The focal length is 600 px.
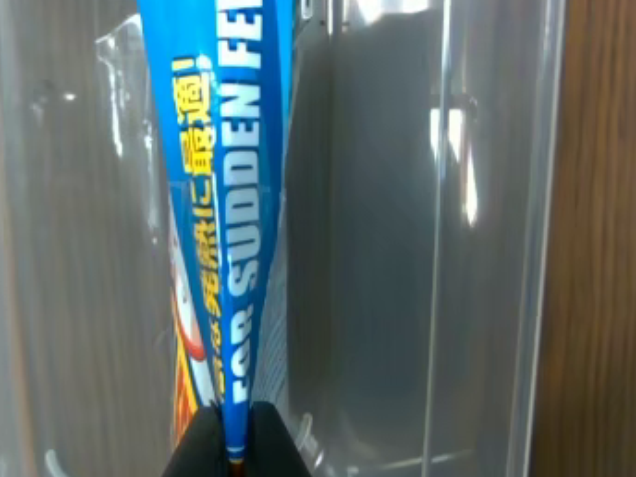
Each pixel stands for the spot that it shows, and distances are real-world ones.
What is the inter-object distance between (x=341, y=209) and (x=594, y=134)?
11.8 centimetres

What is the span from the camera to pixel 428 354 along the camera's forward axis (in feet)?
0.845

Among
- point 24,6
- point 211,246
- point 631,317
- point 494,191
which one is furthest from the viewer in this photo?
point 631,317

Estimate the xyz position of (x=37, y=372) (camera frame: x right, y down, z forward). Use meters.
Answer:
(-0.098, 0.047, 0.198)

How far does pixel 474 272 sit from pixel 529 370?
5.7 cm

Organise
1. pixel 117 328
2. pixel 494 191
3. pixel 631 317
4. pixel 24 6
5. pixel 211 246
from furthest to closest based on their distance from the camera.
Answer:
pixel 631 317 > pixel 494 191 > pixel 117 328 > pixel 24 6 > pixel 211 246

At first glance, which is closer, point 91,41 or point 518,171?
point 91,41

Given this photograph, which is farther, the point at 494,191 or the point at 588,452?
the point at 588,452

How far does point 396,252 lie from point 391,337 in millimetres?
35

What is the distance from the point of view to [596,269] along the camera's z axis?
0.929 ft

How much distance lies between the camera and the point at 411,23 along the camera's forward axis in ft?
0.745

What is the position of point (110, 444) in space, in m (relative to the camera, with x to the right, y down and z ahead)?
(-0.077, 0.076, 0.213)

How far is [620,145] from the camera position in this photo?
0.275 metres

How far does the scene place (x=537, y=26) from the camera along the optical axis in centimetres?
24.8

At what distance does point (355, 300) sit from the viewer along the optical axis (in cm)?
24.0

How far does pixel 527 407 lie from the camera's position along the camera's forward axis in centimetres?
28.4

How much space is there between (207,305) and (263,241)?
0.012 m

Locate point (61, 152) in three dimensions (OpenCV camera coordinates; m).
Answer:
(-0.084, -0.028, 0.188)

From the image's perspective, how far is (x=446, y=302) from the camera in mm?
256

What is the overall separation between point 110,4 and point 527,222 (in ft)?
0.610

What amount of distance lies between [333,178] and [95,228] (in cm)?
8.9

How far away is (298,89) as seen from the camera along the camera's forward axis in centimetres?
21.5

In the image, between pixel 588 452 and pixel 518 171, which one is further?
pixel 588 452
